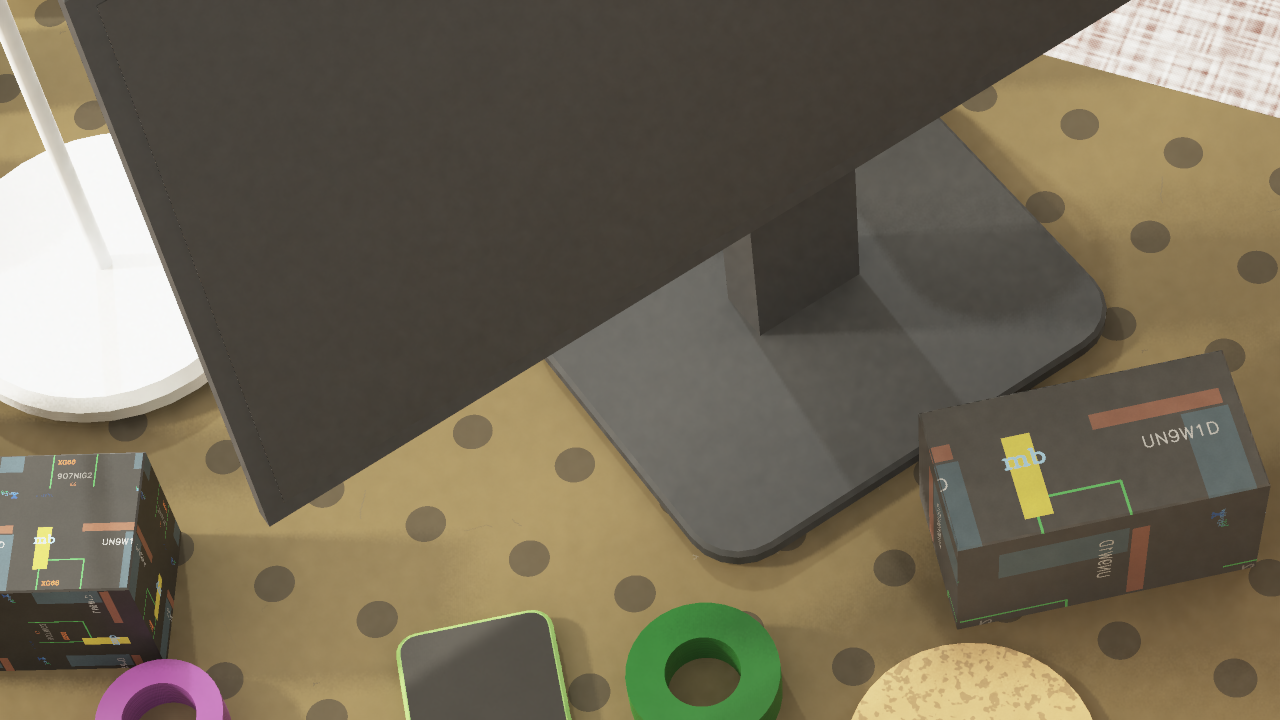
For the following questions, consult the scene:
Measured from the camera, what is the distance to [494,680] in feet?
4.121

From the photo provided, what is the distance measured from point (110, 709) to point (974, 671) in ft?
1.189

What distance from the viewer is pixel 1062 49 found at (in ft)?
7.177

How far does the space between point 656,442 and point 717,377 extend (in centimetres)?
4.2

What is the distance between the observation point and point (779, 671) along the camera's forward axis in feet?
4.052

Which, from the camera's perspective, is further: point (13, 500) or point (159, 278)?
point (159, 278)

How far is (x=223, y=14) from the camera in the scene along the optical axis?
959 mm

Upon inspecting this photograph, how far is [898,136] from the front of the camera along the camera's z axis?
1262 millimetres

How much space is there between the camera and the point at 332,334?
3.679 ft

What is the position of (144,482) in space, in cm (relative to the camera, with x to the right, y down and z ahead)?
(-20.8, 5.1, 125.3)

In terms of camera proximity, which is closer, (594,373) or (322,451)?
(322,451)

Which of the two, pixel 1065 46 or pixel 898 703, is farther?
pixel 1065 46

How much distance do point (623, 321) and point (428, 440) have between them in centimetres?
10.3

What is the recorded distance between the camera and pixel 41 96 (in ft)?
4.155

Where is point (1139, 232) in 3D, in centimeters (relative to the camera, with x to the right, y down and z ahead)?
(22.8, -5.8, 135.9)

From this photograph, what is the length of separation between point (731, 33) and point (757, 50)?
0.072 feet

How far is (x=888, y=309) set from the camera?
1.336 metres
